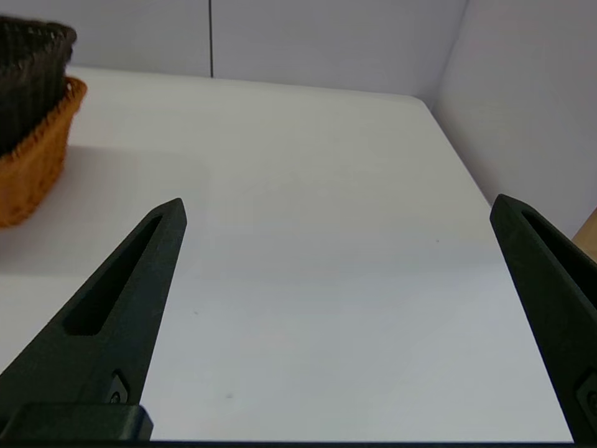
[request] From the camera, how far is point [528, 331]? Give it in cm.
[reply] About 34.4 cm
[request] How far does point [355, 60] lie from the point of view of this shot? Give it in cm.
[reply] About 70.9 cm
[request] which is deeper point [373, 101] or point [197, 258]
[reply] Point [373, 101]
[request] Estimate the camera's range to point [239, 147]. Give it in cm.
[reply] About 54.2 cm
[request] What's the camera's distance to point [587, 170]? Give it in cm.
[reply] About 39.5 cm
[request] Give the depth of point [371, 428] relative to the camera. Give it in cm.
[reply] About 26.8 cm
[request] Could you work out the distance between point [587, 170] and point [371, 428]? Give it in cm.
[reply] About 33.1 cm
